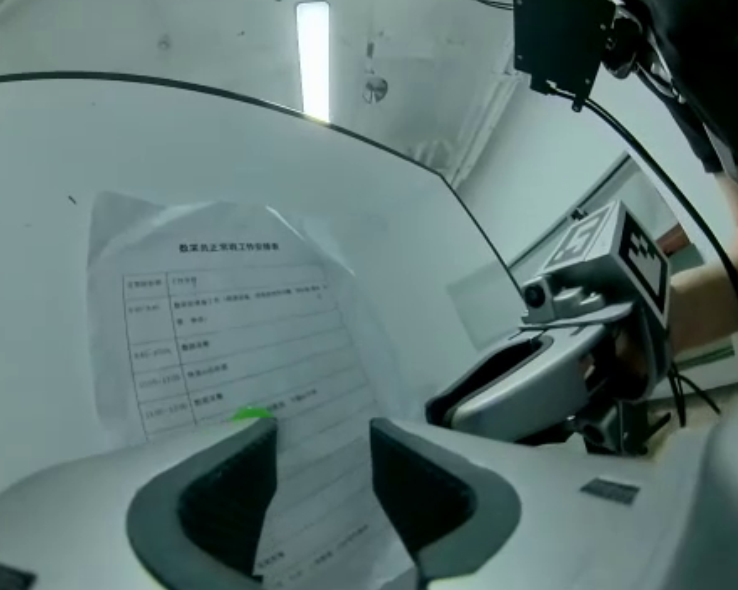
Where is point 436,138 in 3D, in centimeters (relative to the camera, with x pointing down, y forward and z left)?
(-182.5, 271.0, -84.2)

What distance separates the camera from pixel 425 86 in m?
2.090

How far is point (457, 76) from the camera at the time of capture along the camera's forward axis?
6.779 ft

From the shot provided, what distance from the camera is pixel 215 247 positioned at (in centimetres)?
15.4

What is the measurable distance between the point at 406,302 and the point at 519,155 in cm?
290.1

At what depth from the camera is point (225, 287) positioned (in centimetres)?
14.8

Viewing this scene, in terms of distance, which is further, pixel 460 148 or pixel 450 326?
pixel 460 148

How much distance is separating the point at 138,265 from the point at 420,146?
3.166 metres

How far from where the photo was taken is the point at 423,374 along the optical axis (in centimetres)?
23.2

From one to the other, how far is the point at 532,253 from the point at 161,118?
3.167 meters

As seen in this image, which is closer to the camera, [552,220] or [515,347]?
[515,347]

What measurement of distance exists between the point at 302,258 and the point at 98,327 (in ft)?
0.499

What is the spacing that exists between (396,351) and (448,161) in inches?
113.01

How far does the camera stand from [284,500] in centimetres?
11.0

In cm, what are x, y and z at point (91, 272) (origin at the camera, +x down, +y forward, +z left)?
(-1.3, 9.2, 15.5)

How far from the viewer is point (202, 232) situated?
0.152 metres

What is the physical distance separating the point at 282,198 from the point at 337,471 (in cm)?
23.7

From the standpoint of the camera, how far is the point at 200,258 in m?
0.143

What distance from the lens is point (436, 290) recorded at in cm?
32.7

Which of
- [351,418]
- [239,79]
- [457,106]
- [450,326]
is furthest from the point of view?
[457,106]

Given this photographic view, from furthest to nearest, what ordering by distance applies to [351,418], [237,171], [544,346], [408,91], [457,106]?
[457,106]
[408,91]
[237,171]
[351,418]
[544,346]

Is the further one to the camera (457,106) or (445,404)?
(457,106)

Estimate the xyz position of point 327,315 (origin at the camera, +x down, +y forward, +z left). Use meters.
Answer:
(0.016, 0.193, 0.032)
